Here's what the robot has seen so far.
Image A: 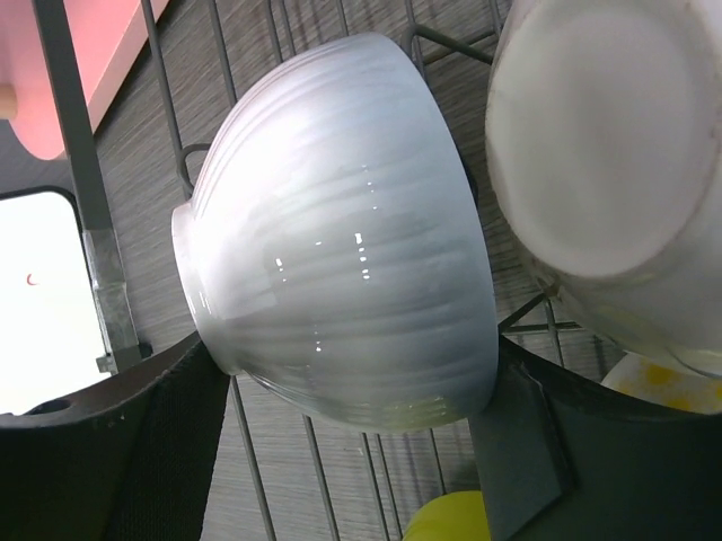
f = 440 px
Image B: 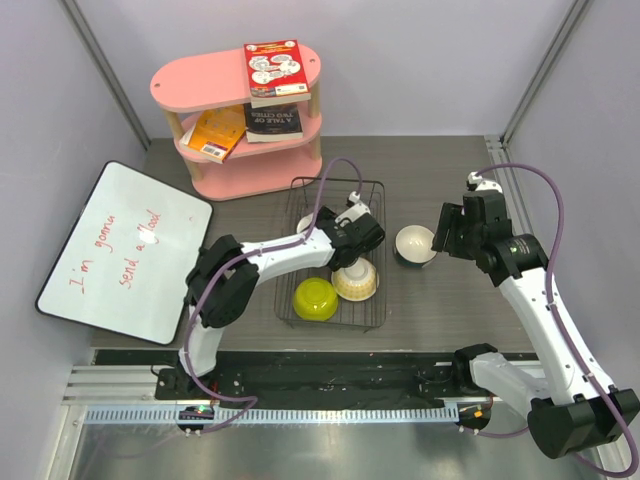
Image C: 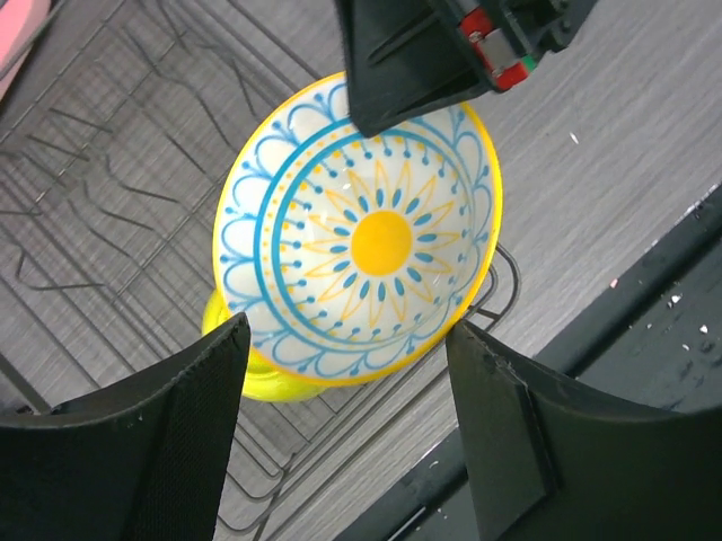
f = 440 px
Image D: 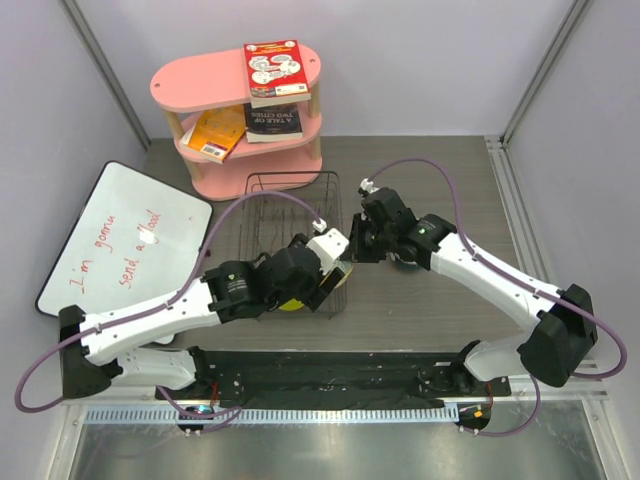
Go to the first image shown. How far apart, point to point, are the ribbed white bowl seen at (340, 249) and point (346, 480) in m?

0.223 metres

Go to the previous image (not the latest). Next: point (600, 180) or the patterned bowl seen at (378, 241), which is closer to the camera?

the patterned bowl seen at (378, 241)

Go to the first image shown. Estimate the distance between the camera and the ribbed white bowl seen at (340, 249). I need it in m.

0.086 metres

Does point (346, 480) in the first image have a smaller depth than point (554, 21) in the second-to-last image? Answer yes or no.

no

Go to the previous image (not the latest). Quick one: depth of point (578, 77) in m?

0.329 metres

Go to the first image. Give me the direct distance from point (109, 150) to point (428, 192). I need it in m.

0.365 metres

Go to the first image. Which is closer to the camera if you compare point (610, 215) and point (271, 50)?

point (610, 215)

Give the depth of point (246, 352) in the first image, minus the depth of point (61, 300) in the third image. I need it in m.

-0.280 metres

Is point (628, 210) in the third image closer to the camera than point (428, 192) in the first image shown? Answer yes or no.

no

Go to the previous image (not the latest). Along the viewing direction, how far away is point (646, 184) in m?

0.322 metres

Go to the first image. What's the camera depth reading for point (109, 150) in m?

0.362 metres

